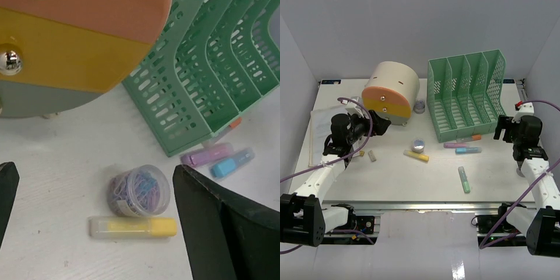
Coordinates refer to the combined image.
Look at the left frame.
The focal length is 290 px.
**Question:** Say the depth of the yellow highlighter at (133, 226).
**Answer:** 13.7in.

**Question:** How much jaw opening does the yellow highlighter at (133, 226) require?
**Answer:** 0.9in.

